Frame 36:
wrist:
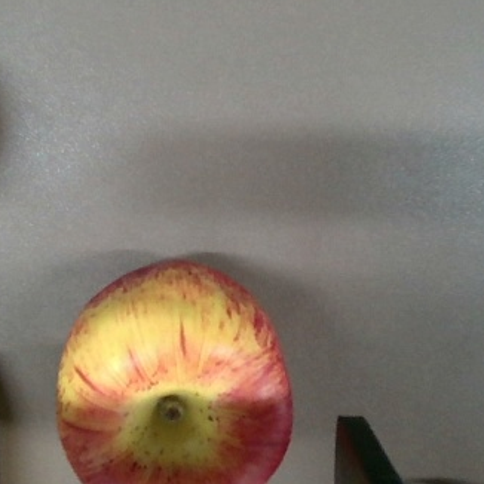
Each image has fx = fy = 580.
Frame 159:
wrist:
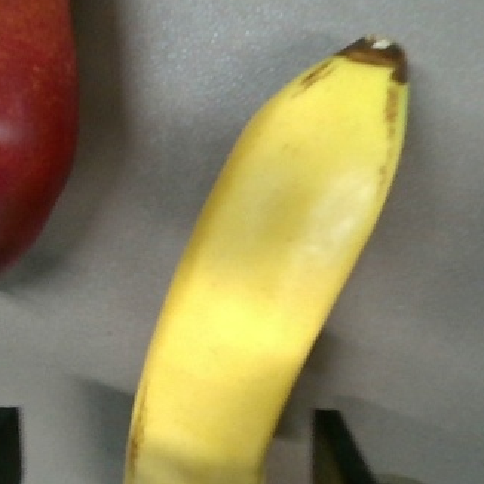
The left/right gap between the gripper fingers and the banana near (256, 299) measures 2 centimeters to the right.
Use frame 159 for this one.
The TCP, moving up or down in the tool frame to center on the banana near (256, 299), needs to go 5 centimeters up.
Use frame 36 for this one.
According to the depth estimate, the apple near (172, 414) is 15 centimeters from the camera.
